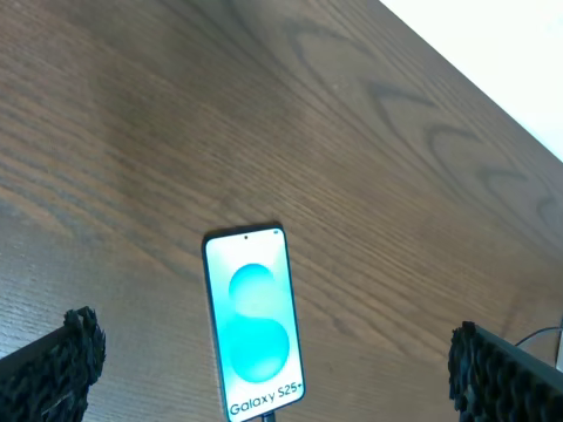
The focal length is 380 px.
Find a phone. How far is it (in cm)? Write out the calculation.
Location: (245, 256)
Edge pixels: (213, 327), (296, 316)
Apparent span = √((296 − 213)² + (327 − 316)²) = 84 px
True span ≈ 7.5 cm
Depth = focal length × true span / apparent span = 380 × 7.5 / 84 = 33.9 cm
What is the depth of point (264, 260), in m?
0.331
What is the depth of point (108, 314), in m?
0.279
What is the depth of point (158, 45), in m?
0.305
